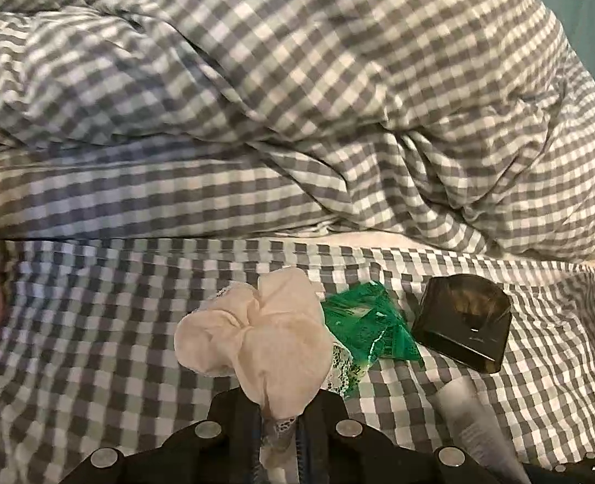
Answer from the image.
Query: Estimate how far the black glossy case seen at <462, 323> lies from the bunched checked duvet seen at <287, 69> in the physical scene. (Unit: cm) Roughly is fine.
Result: about 19 cm
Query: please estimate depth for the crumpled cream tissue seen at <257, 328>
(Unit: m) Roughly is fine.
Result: about 0.10 m
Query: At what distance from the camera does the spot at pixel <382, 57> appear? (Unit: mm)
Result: about 211 mm
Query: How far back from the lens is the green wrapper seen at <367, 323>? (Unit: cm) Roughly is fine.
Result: about 19 cm
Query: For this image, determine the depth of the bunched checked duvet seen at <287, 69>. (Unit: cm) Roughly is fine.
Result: about 19 cm
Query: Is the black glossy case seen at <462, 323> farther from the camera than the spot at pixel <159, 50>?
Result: yes
